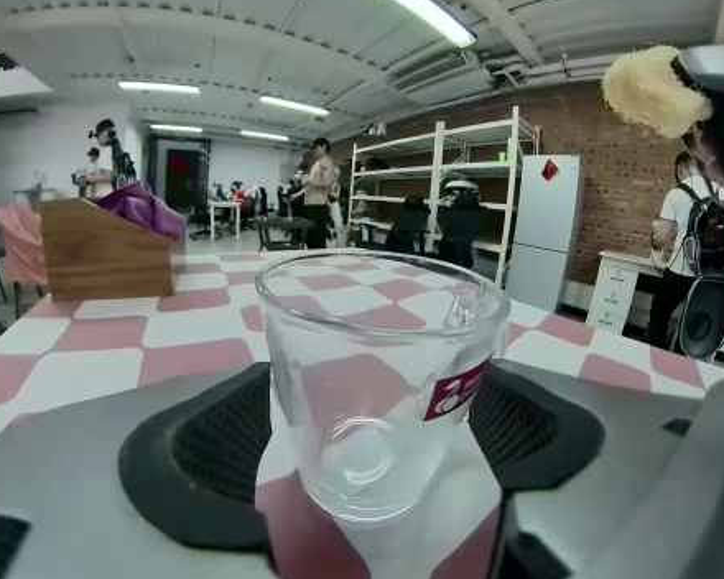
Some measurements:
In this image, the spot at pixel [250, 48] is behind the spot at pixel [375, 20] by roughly 0.51 meters.
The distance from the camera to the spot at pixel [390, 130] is 4.02 meters.
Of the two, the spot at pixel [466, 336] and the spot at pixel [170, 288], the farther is the spot at pixel [170, 288].
